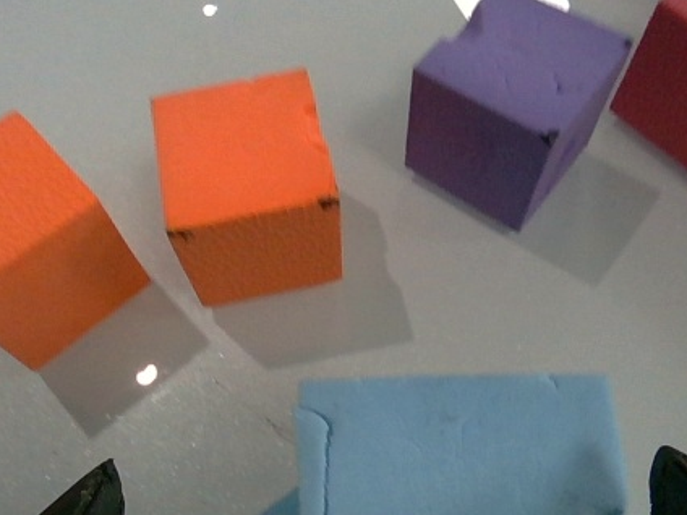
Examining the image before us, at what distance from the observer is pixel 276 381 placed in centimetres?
24.9

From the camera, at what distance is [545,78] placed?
24.0cm

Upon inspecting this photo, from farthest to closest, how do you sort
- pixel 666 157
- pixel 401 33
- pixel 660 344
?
1. pixel 401 33
2. pixel 666 157
3. pixel 660 344

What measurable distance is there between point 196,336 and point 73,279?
54mm

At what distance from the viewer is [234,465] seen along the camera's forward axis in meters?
0.233

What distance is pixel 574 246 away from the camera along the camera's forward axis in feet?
0.911

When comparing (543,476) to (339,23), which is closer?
(543,476)

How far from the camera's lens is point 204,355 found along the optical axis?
25.5 centimetres

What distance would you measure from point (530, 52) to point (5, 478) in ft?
0.826

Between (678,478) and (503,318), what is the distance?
16.9 centimetres

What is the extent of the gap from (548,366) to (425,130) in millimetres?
105

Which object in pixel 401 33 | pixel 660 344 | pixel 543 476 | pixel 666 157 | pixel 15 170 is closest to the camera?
pixel 543 476

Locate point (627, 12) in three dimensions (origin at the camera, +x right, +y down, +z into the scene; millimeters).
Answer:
(143, -123, 345)

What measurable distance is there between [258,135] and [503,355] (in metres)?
0.125

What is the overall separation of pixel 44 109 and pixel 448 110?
198 mm

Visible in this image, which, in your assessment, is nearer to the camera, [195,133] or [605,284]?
[195,133]

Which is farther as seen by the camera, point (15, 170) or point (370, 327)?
point (370, 327)

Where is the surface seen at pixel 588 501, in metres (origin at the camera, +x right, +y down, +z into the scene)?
(0.041, 0.041, 0.107)

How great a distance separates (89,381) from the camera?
0.250m

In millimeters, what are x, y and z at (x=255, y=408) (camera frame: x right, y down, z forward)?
(-34, 58, 244)

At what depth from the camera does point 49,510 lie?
0.082 m

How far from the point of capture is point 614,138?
0.306m

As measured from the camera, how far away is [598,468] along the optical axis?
4.34 inches
